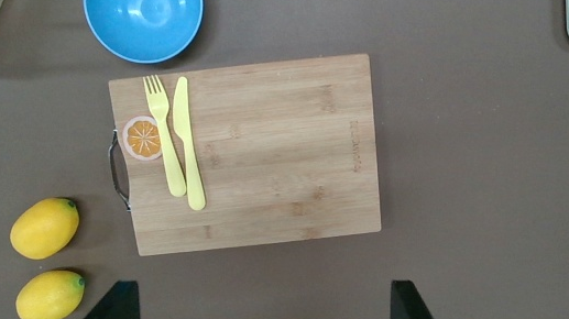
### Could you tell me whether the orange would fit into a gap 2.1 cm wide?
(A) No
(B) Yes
A

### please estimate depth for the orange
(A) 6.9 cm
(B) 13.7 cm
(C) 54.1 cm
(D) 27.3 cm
C

